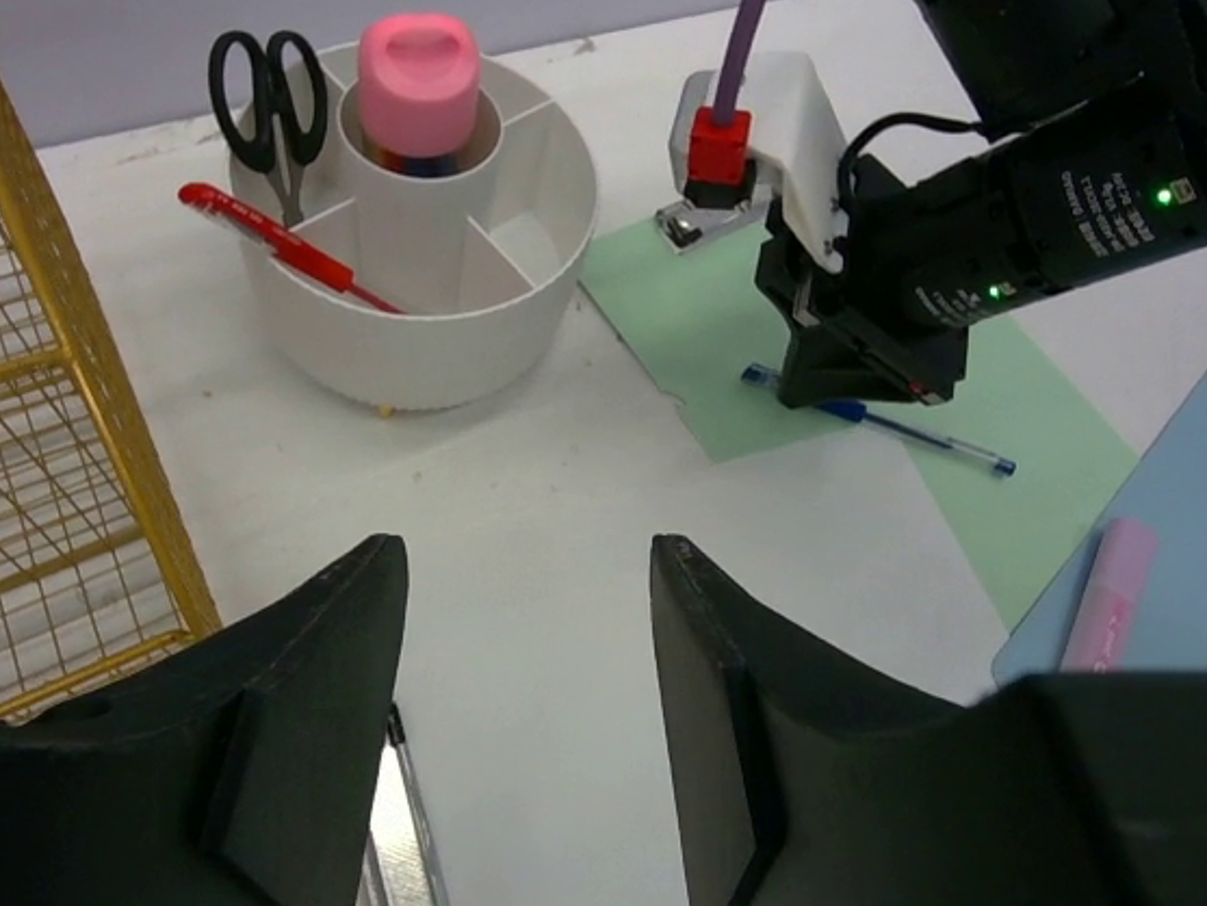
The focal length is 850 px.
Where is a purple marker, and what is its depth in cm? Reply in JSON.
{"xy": [1127, 547], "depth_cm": 41.4}
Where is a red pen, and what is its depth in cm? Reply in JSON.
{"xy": [202, 198], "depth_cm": 28.0}
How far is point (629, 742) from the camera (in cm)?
34.6
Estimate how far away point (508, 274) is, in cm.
32.9
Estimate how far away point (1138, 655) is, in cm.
40.5
